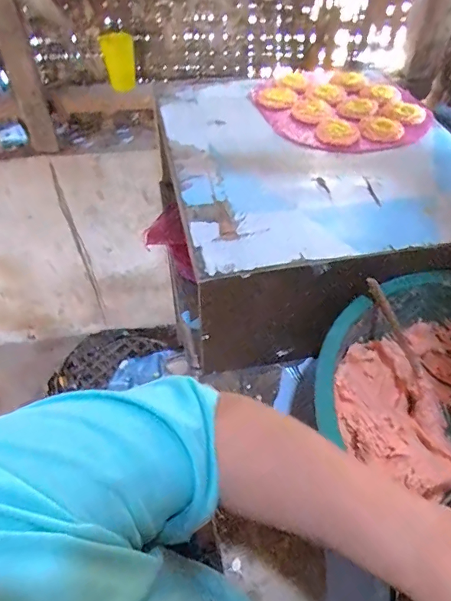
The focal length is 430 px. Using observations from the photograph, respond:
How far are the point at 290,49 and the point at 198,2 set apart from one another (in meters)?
0.258

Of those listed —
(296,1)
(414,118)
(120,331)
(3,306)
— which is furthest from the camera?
(120,331)

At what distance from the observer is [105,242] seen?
51.86 inches

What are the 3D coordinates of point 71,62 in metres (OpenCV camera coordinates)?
(-0.369, -0.571, 1.026)

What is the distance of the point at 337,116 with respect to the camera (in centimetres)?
82.1

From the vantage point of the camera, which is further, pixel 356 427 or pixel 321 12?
pixel 321 12

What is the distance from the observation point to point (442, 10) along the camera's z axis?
1.017m

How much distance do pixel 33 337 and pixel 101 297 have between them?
360mm

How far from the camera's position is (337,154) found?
745 mm

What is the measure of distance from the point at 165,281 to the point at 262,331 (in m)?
0.850

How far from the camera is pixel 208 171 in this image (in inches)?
27.44

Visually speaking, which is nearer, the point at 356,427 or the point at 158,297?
the point at 356,427

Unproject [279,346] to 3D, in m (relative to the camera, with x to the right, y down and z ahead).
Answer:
(0.091, 0.077, 0.721)

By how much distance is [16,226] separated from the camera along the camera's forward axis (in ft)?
4.098

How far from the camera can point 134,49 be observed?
1.044 meters

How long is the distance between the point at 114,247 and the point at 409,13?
1.013 meters

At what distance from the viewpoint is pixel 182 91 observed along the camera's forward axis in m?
0.901

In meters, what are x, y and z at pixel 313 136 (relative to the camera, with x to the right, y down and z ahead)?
(0.160, -0.299, 0.780)

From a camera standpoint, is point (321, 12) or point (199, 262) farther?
point (321, 12)

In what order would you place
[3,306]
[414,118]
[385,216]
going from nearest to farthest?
[385,216]
[414,118]
[3,306]

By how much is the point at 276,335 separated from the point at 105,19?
84.7cm

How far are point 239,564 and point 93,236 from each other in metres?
1.005

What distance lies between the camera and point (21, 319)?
5.168ft
